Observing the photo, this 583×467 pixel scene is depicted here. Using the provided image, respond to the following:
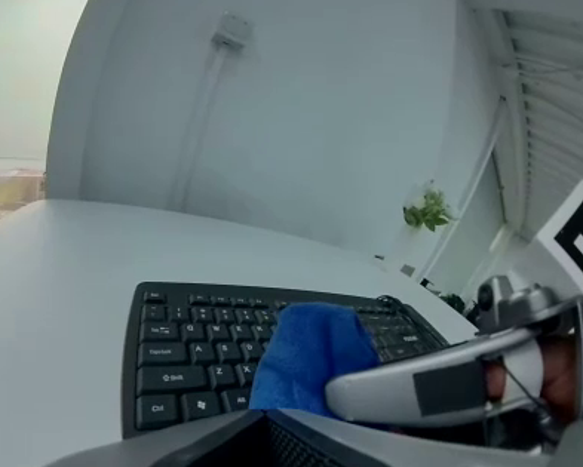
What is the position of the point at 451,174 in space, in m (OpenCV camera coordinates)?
(1.071, -0.445, 1.421)

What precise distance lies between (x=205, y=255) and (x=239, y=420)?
0.271 meters

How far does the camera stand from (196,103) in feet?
1.799

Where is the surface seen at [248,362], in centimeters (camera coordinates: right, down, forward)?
(-2.8, 8.6, 13.1)

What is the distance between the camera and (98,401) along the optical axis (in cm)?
7.1

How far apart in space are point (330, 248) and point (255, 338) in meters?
0.591

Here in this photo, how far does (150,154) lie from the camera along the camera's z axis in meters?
0.524

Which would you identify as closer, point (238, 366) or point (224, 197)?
point (238, 366)

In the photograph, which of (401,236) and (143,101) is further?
(401,236)

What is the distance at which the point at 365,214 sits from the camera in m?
1.072

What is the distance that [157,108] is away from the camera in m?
0.499

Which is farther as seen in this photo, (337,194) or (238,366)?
(337,194)

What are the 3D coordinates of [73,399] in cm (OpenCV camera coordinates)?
(-11.8, 8.3, 6.4)

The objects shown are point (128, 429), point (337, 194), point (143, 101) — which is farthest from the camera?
point (337, 194)

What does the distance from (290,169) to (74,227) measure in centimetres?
64.0

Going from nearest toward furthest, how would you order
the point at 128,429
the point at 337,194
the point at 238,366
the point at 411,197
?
1. the point at 128,429
2. the point at 238,366
3. the point at 411,197
4. the point at 337,194

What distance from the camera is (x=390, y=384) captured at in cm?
8.1

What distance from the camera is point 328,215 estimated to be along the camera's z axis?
950mm

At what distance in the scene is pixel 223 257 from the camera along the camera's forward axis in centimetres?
33.6

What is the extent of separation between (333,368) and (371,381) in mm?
23

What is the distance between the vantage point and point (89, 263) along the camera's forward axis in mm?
187

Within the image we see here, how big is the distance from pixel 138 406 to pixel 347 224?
3.370 ft

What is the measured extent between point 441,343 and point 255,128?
0.687 metres
